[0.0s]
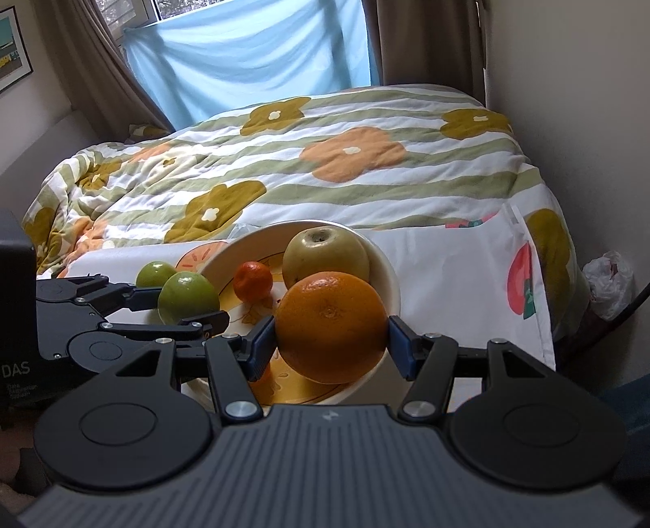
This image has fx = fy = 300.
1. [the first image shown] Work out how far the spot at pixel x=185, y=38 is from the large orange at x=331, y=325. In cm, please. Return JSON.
{"answer_cm": 172.8}
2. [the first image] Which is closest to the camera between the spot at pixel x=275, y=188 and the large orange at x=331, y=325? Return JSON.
{"answer": "large orange at x=331, y=325"}
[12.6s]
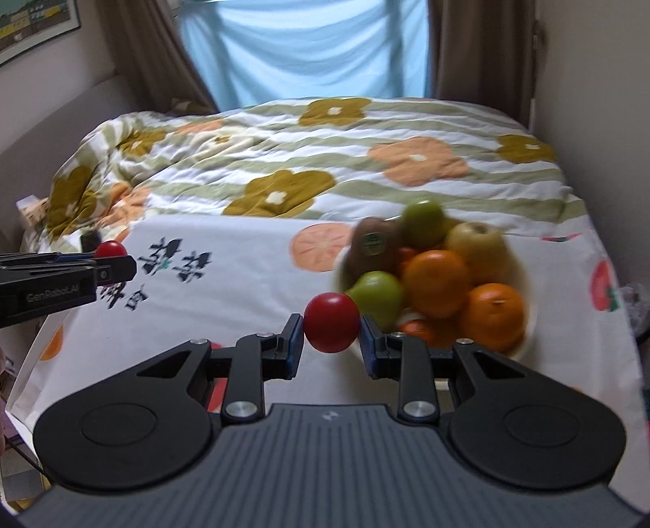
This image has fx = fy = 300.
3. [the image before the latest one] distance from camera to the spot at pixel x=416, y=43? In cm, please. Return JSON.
{"answer_cm": 106.1}
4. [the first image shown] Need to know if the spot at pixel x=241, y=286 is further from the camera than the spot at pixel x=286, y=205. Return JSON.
{"answer": false}
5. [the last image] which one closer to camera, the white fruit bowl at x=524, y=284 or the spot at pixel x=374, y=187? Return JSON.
{"answer": "white fruit bowl at x=524, y=284"}
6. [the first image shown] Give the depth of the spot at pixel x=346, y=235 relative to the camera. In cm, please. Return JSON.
{"answer_cm": 24.6}
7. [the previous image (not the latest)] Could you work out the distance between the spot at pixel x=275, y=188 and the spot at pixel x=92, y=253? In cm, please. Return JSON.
{"answer_cm": 46.2}
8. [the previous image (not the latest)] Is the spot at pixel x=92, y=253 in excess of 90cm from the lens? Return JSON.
{"answer": false}
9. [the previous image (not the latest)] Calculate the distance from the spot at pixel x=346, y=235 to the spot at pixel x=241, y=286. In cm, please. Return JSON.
{"answer_cm": 10.7}
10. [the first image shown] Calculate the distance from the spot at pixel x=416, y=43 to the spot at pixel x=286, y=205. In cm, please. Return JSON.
{"answer_cm": 100.5}
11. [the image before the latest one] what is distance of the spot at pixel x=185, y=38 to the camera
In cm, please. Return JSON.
{"answer_cm": 117.2}
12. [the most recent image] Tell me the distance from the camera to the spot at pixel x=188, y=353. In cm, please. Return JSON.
{"answer_cm": 8.5}
